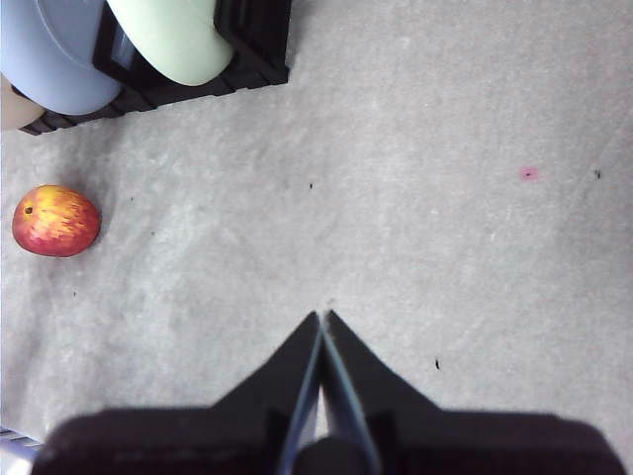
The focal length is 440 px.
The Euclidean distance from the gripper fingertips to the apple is 39.5 cm.
